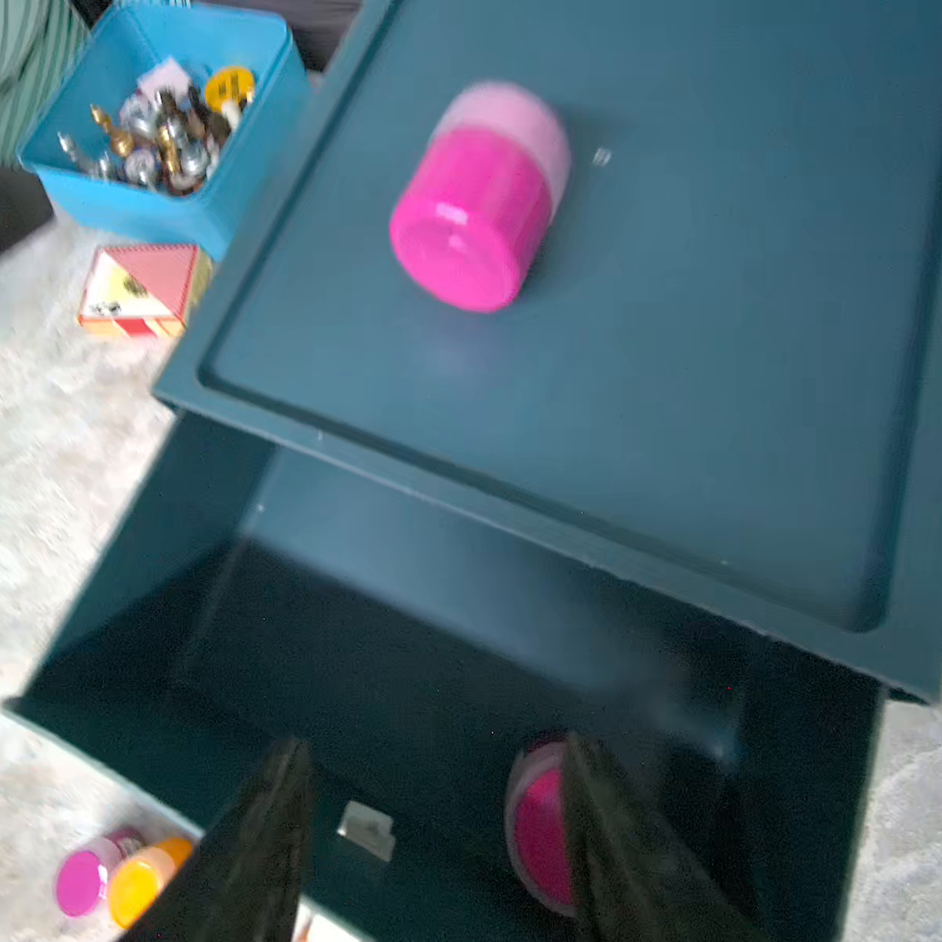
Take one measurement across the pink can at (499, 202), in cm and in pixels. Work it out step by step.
Actual size ≈ 3.4 cm
Edges: (419, 164), (548, 225)
Apparent size = √((548 - 419)² + (225 - 164)²) = 143 px
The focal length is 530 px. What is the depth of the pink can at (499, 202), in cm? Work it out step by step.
Depth = focal length · actual size / apparent size = 530 · 3.4 / 143 = 12.6 cm
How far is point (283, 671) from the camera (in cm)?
19.2
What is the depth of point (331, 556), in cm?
20.0
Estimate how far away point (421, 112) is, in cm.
16.2
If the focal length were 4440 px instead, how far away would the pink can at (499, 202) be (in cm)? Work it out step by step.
Depth = focal length · actual size / apparent size = 4440 · 3.4 / 143 = 105.6 cm
